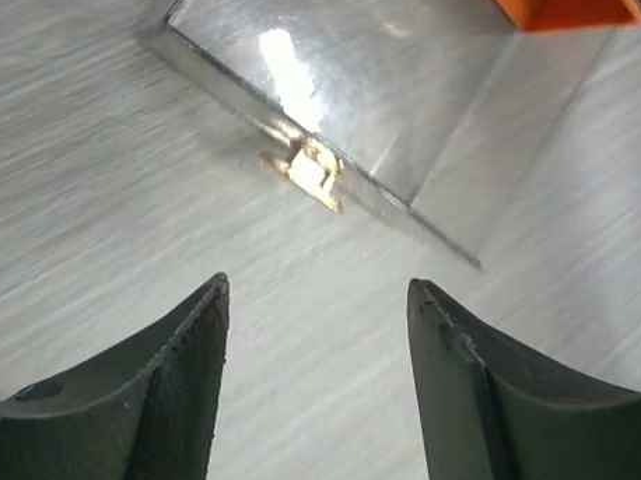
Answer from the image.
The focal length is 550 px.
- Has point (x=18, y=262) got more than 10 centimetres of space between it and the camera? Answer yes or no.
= Yes
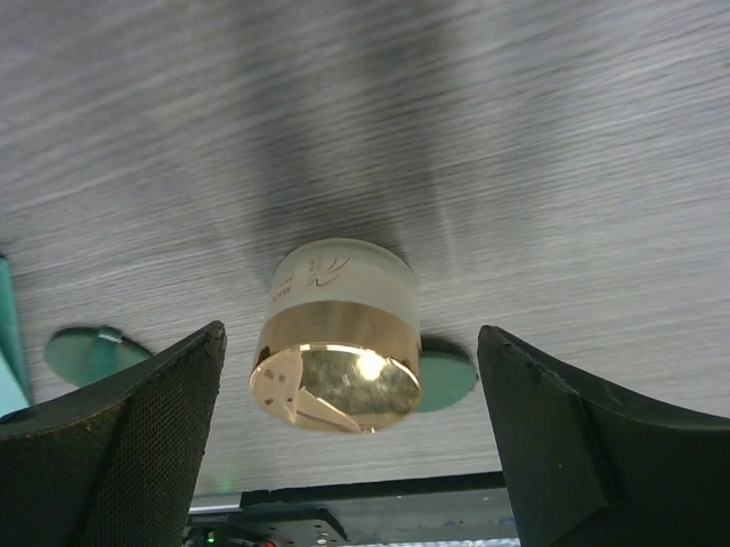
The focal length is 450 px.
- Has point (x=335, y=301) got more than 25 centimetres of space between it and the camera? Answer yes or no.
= No
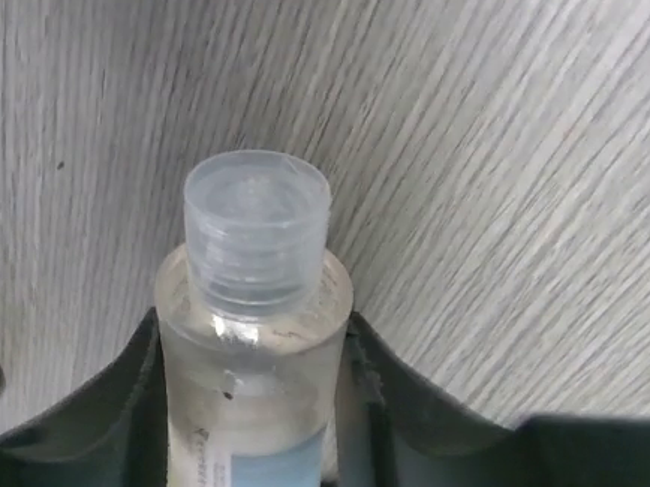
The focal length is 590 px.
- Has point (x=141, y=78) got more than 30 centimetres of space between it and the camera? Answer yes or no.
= No
